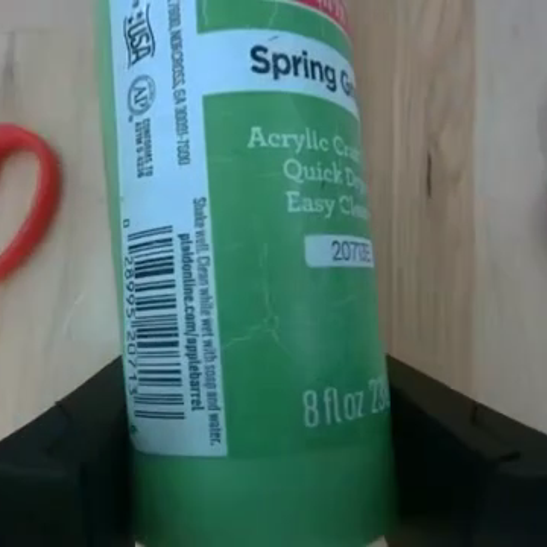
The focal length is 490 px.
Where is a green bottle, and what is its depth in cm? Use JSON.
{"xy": [257, 373], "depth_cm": 6.5}
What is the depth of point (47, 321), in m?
0.125
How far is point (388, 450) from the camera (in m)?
0.074
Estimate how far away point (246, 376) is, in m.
0.065
